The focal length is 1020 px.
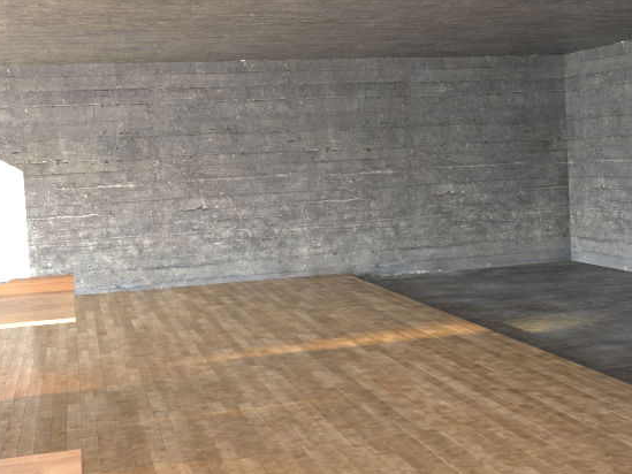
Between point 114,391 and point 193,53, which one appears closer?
point 114,391

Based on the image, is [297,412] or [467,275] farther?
[467,275]

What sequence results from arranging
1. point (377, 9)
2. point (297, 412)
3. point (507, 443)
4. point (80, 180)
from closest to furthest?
1. point (507, 443)
2. point (297, 412)
3. point (377, 9)
4. point (80, 180)

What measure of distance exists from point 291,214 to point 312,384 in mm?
5672

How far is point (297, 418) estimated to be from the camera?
18.2 ft

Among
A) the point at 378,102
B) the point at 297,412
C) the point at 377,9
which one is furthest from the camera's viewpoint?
the point at 378,102

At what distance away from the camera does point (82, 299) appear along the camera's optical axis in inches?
431

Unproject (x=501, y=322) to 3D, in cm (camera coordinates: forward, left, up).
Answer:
(854, -157, -73)

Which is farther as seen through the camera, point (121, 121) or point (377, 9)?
point (121, 121)

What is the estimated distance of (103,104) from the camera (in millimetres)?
11282

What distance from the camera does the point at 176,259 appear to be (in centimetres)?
1158

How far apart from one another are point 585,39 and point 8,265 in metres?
6.77

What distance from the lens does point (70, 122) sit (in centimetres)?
1122

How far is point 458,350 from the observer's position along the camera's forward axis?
7089 mm

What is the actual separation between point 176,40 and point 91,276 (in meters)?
3.21

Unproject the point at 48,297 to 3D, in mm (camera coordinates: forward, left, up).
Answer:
(5446, 1390, -314)

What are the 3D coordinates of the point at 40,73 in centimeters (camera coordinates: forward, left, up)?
(1112, 294, 176)

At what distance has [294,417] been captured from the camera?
18.3 ft

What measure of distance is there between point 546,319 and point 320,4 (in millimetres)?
3293

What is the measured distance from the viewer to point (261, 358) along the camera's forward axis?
7.24 meters

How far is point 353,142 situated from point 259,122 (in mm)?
1141

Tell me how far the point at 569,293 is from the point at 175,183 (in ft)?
14.9

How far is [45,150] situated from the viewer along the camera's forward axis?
1118 cm
